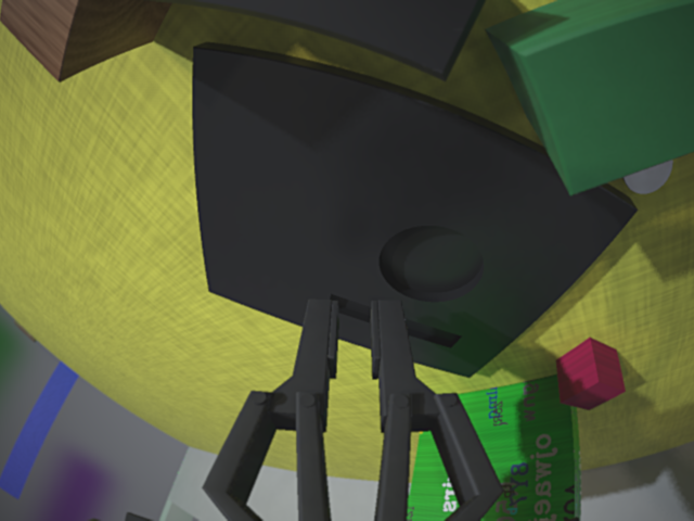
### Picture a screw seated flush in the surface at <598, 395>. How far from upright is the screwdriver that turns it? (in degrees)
about 0 deg

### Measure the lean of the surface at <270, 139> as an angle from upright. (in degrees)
about 90 deg

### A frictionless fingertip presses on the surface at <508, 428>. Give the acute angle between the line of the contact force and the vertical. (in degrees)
about 90 deg

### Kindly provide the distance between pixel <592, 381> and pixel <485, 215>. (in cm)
about 12 centimeters

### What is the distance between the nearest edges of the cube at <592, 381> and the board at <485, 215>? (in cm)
about 5 centimeters

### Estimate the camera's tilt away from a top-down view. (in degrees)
about 46 deg

